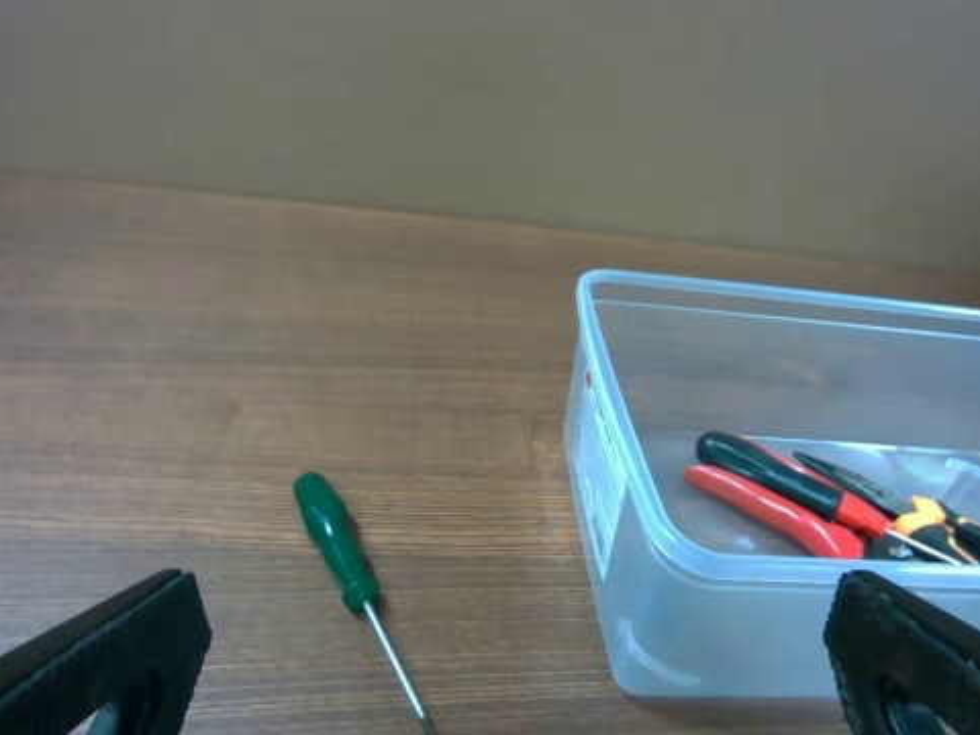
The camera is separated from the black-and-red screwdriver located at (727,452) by 352 mm.
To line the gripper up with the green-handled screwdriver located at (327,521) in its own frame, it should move 84 mm to the left and 114 mm down.
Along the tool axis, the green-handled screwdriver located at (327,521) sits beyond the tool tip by 158 mm.
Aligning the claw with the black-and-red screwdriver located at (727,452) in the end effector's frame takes 109 mm to the right and 122 mm down.
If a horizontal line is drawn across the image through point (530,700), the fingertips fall above it.
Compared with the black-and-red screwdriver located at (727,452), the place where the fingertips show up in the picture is lower.
